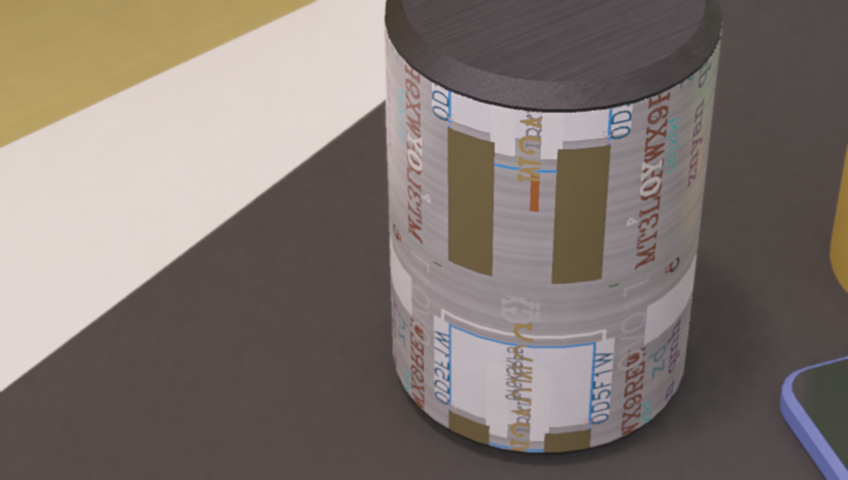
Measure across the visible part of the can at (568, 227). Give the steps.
Physical size ≈ 7.1 cm
Opposite edges: (390, 227), (699, 227)
Apparent size = 699 - 390 = 309 px
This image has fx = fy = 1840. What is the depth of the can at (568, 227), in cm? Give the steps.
Depth = focal length * physical size / apparent size = 1840 * 7.1 / 309 = 42.3 cm
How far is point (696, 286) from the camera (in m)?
0.493
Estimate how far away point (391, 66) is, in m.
0.400
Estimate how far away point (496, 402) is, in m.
0.432
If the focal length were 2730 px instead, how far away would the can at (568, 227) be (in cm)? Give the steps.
Depth = focal length * physical size / apparent size = 2730 * 7.1 / 309 = 62.7 cm
